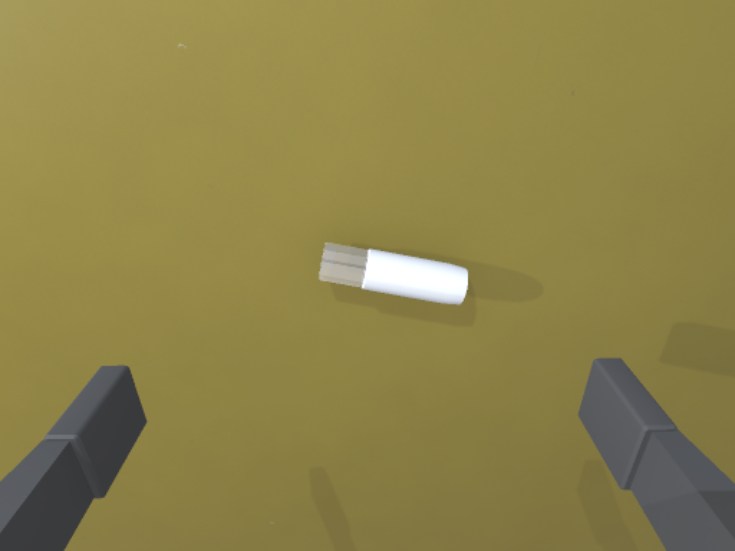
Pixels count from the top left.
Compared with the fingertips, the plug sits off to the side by 11 mm to the right.
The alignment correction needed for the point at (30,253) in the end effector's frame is 122 mm to the left and 0 mm up.
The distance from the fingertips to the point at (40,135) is 134 mm.
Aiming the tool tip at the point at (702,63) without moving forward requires 99 mm to the right and 63 mm up.
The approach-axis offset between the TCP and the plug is 55 mm.
